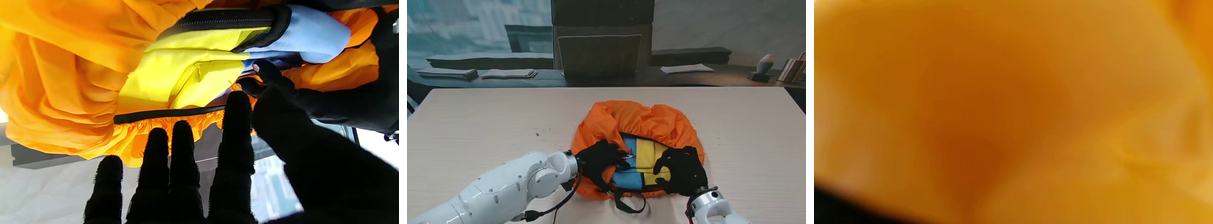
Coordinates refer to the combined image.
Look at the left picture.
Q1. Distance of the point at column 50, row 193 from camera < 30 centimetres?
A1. no

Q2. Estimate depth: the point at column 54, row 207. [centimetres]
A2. roughly 49.8 centimetres

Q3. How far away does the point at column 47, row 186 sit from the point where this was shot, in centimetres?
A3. roughly 50.2 centimetres

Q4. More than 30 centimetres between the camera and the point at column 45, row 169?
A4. yes

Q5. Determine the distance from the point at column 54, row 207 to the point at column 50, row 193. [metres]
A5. roughly 0.043 metres

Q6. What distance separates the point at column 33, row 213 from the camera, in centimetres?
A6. roughly 47.8 centimetres

